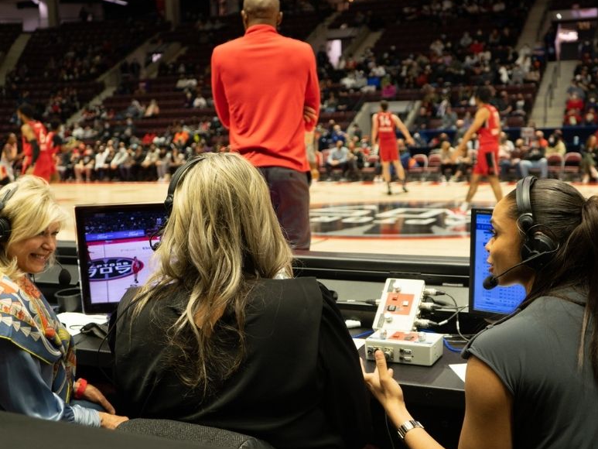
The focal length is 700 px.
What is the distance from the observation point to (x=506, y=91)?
1681 cm

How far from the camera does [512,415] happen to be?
123cm

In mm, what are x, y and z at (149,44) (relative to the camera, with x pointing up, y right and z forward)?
(6598, -5477, 25601)

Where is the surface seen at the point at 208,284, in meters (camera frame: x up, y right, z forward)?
(-0.12, -0.19, 1.44)

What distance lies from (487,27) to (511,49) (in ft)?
6.82

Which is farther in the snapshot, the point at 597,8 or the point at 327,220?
the point at 597,8

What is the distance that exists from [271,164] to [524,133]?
1160cm

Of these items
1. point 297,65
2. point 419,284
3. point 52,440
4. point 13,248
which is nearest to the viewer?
point 52,440

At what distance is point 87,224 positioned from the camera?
2.71 metres

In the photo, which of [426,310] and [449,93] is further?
[449,93]

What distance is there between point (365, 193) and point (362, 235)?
15.6ft

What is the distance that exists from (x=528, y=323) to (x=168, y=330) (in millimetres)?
704

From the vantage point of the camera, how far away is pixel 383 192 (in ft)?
36.7

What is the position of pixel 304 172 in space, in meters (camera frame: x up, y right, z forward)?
(0.26, 0.03, 3.43)

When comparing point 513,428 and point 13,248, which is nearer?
point 513,428

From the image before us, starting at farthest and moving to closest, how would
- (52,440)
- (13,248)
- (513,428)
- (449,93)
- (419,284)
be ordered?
(449,93) > (419,284) > (13,248) > (513,428) > (52,440)

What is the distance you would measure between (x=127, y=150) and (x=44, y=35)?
11.6 metres

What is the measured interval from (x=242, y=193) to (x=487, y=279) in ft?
2.13

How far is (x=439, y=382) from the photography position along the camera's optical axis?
196cm

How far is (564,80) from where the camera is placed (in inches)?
700

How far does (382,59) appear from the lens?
2013 centimetres

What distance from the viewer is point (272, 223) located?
1.57 m

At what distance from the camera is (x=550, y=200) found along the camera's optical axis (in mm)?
1363
